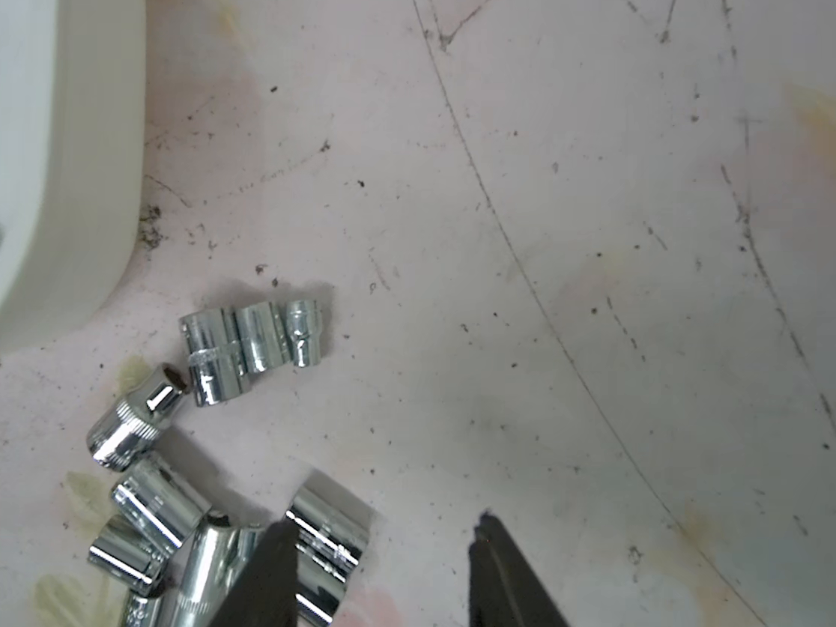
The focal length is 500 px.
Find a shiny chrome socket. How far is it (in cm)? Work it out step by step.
Pixel: (127, 429)
Opposite edges: (119, 399), (157, 437)
Span in pixels = sqrt((157 - 119)**2 + (437 - 399)**2) = 54 px
Real span ~ 1.5 cm
Depth = focal length * real span / span in pixels = 500 * 1.5 / 54 = 13.9 cm
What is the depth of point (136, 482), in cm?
14.6
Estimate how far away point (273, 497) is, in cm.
15.9
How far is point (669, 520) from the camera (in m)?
0.154
